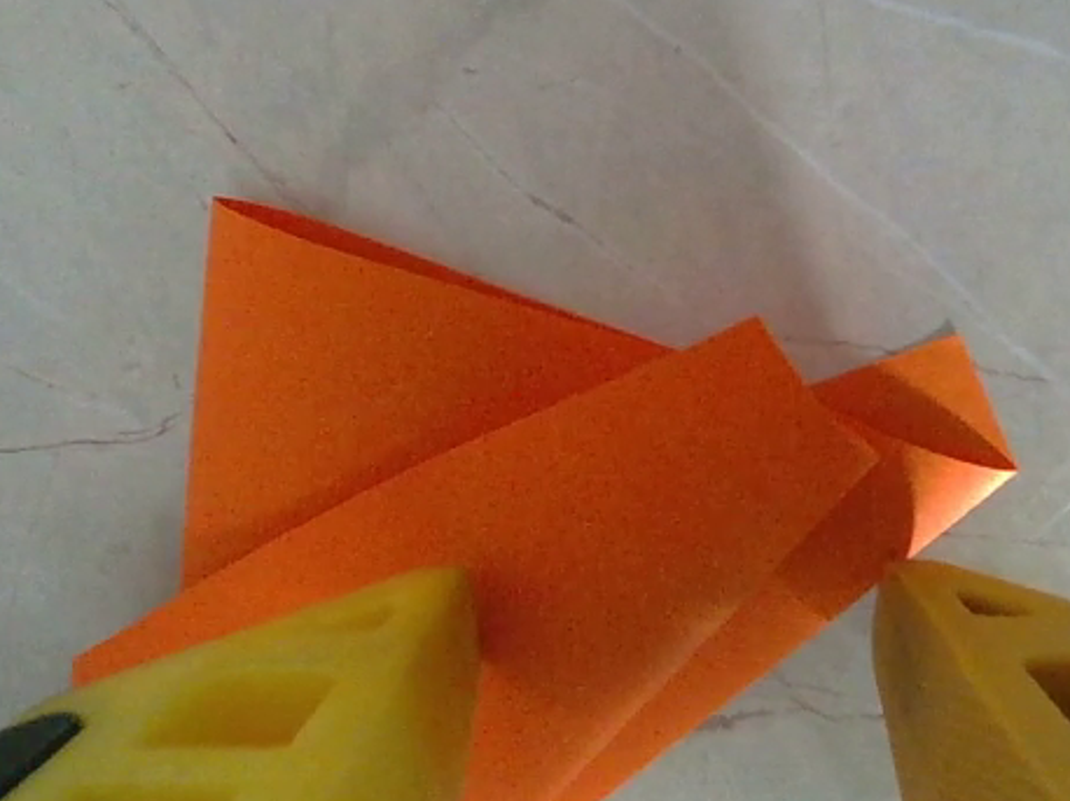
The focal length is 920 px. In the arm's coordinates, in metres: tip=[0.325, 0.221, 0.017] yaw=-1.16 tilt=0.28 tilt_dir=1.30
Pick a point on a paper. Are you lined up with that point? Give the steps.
Paper: at (662, 517)
Spot straight below the gripper: (674, 615)
Gap right in the image ≈ 0.000 m
Gap up in the image ≈ 0.013 m
Image right, in the arm's axes = (cos(yaw), sin(yaw)) = (cos(-1.16), sin(-1.16)) = (0.399, -0.917)
Image up, in the arm's axes = (-sin(yaw), cos(yaw)) = (0.917, 0.399)
Move = gap right × image right + gap up × image up = 0.000 × (0.399, -0.917) + 0.013 × (0.917, 0.399) = (0.012, 0.005) m
Target = tip + move = (0.325, 0.221) + (0.012, 0.005) = (0.337, 0.226) m
Distance to move = √(0.012² + 0.005²) = 0.013 m
Lined up (within 0.02 m)? 0.013 < 0.02, so yes
